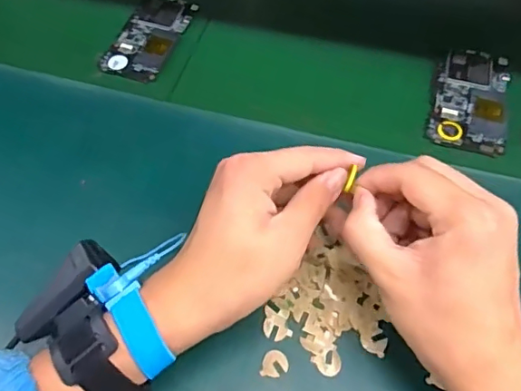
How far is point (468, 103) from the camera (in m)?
0.481
